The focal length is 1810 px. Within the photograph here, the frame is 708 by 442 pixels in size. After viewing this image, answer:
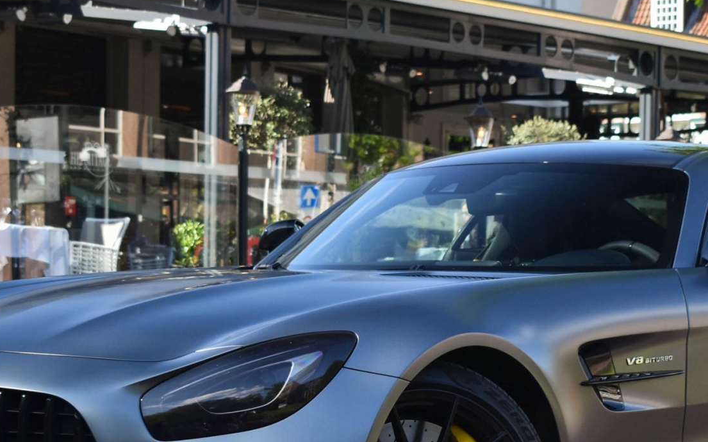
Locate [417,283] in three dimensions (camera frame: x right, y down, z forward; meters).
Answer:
(0.18, 0.18, 5.21)

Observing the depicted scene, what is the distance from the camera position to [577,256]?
5718 mm

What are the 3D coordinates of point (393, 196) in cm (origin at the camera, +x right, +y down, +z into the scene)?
(14, -9, 635)

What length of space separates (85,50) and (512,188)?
2713cm

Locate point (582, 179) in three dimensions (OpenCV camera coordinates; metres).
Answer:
(0.77, -0.14, 6.03)

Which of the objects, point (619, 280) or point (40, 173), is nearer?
point (619, 280)

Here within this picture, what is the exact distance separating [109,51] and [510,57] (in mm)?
9086

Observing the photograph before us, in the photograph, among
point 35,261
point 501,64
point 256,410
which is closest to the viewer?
point 256,410

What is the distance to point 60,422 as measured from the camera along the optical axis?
15.2 feet

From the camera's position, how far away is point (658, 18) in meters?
63.8

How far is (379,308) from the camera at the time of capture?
490 cm

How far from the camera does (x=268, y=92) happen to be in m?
27.4

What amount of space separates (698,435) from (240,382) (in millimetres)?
1658

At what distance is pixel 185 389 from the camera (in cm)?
460

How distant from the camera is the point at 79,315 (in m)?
5.05

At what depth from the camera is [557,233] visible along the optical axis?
5817mm

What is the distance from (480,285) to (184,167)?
565 inches

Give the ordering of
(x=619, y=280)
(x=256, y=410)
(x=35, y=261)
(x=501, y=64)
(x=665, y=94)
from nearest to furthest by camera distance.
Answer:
(x=256, y=410) → (x=619, y=280) → (x=35, y=261) → (x=501, y=64) → (x=665, y=94)

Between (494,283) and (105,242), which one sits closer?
(494,283)

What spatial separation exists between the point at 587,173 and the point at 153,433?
6.90 ft

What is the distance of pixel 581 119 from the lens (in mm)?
33998

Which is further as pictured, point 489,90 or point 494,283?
point 489,90

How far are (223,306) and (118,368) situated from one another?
1.37 ft
